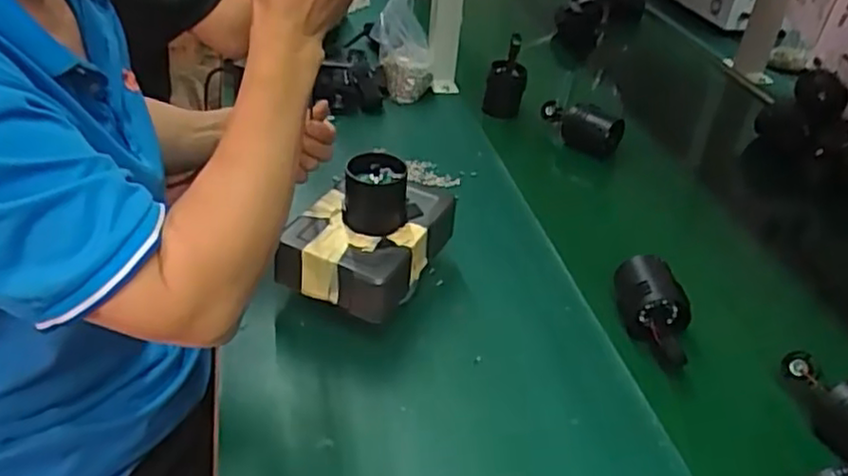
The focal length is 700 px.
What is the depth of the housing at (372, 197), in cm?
62.6
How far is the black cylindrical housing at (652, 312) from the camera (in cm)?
65.2
